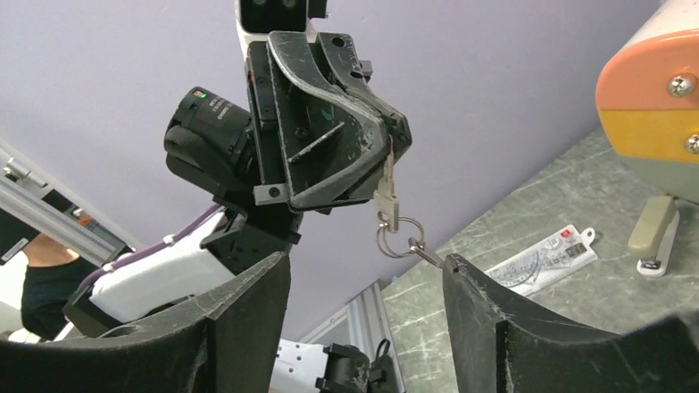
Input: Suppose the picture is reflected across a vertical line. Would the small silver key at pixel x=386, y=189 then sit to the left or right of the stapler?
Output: right
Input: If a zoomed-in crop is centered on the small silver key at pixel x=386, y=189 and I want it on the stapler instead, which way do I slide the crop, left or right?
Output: right
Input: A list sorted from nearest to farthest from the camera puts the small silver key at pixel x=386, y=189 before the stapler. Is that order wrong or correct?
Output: correct
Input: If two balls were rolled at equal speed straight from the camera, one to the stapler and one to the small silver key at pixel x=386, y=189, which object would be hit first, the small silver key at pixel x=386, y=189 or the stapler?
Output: the small silver key
